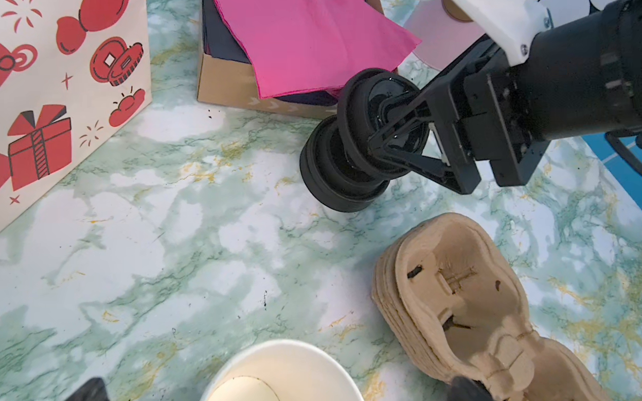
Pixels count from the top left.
What's the camera's distance to point (189, 345)?
0.249 m.
Say the depth of point (254, 334).
0.270 m.
From the camera's point of view, is point (254, 258) or point (57, 295) farther away?
Point (254, 258).
